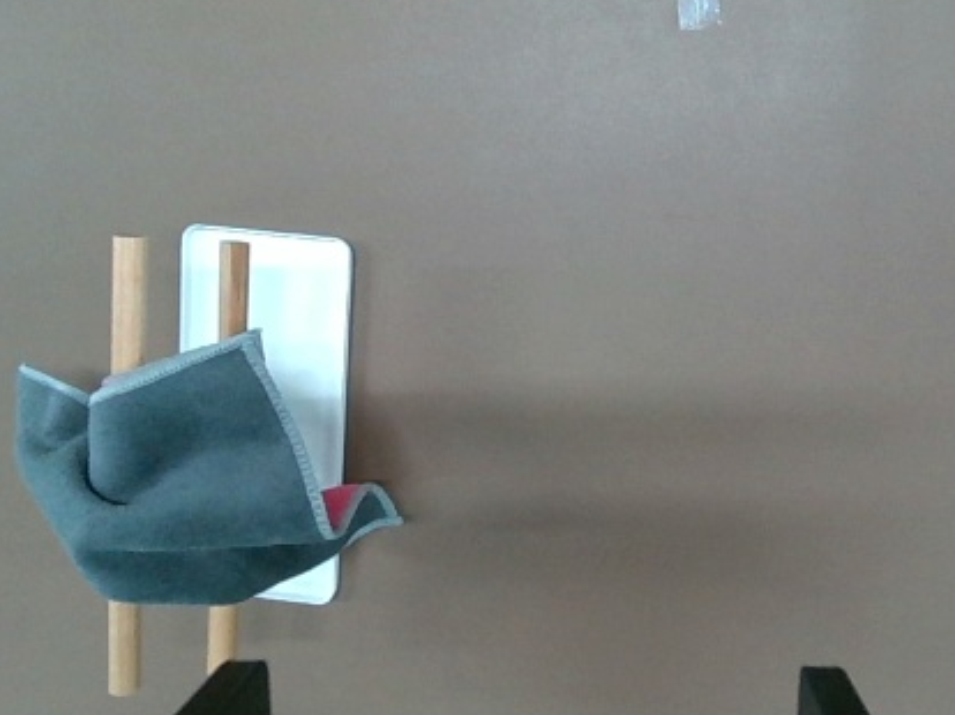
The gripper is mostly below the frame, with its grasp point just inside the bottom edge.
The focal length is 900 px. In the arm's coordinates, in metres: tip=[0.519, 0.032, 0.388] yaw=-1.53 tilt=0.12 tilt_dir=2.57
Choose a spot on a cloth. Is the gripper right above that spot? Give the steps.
Cloth: at (176, 485)
Where the gripper would land: (622, 324)
Gap right in the picture ≈ -0.218 m
Gap up in the picture ≈ -0.055 m
Picture right, in the arm's axes = (cos(yaw), sin(yaw)) = (cos(-1.53), sin(-1.53)) = (0.041, -0.999)
Picture up, in the arm's axes = (-sin(yaw), cos(yaw)) = (0.999, 0.041)
Move = gap right × picture right + gap up × picture up = -0.218 × (0.041, -0.999) + (-0.055) × (0.999, 0.041) = (-0.064, 0.216) m
Goal = tip + move = (0.519, 0.032) + (-0.064, 0.216) = (0.455, 0.248) m
Distance to move = √((-0.064)² + 0.216²) = 0.225 m
Lined up (within 0.02 m)? 0.225 ≥ 0.02, so no
